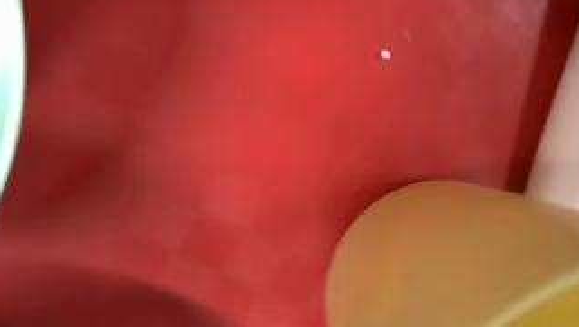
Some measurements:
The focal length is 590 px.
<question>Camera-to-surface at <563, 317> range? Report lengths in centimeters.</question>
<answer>12.8</answer>
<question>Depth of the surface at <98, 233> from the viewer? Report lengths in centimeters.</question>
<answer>14.1</answer>
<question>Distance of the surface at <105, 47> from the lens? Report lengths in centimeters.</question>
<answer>12.9</answer>
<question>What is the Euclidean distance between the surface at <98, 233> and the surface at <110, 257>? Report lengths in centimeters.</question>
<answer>0.7</answer>
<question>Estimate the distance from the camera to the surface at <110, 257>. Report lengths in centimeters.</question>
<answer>14.3</answer>
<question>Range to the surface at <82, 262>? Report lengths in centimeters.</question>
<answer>14.2</answer>
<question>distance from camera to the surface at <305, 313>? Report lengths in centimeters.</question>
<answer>15.5</answer>
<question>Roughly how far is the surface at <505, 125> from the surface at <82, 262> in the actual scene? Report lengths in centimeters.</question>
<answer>10.9</answer>
